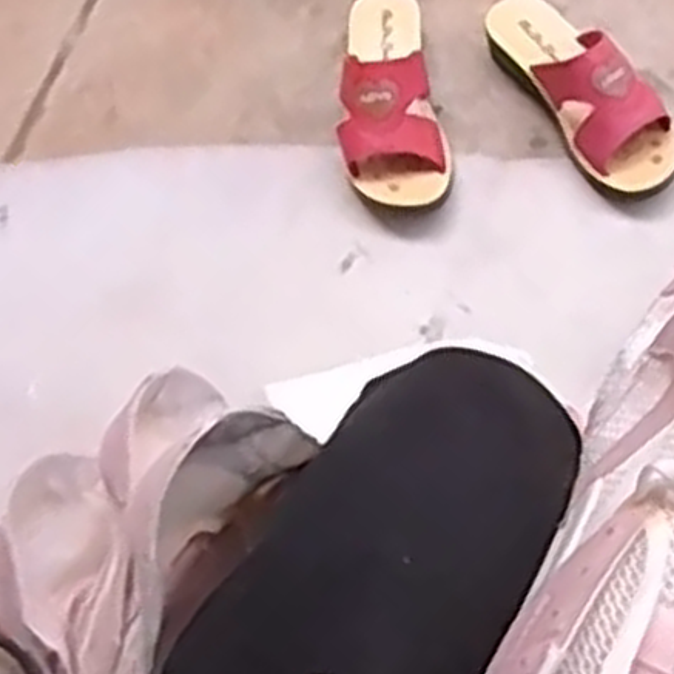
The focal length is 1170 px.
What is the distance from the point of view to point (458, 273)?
939 millimetres

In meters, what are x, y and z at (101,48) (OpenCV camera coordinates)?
(-0.215, -0.268, 1.117)

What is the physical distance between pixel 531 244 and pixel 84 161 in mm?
401

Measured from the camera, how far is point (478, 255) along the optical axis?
3.083 feet

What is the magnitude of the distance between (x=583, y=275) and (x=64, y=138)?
1.581 feet

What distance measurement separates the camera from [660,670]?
368 millimetres

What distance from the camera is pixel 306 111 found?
104.3 cm

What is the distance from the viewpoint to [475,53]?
103.3cm

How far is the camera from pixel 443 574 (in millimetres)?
411

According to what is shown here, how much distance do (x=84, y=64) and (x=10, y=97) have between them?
0.073m

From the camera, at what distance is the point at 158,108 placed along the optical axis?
3.533 feet

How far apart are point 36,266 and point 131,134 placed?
14.5 centimetres

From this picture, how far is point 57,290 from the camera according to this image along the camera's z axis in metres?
1.014

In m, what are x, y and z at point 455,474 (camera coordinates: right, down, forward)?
(0.043, 0.049, 0.417)

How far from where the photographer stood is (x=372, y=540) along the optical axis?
408 millimetres

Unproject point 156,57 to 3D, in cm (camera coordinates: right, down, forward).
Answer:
(-16.3, -25.8, 110.5)
